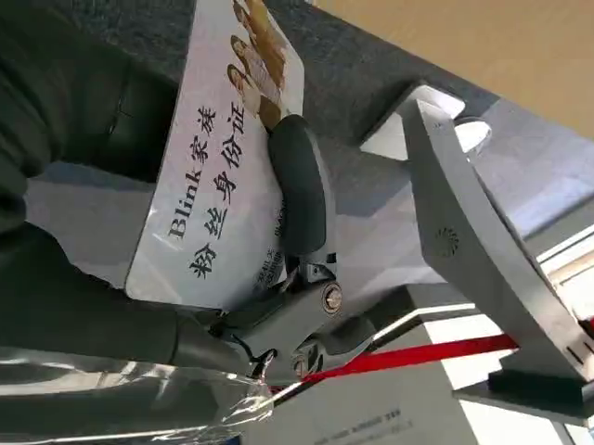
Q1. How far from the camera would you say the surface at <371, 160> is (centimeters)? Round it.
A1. Roughly 171cm from the viewpoint.

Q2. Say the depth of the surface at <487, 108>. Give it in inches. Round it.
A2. 65in, roughly.

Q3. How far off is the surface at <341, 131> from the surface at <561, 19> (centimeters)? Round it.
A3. I'd say 124cm.

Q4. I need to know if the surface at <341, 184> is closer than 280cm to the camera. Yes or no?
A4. yes

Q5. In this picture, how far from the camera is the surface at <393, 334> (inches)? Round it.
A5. It's roughly 130in from the lens.

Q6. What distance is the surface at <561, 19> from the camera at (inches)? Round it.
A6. 10in, roughly.

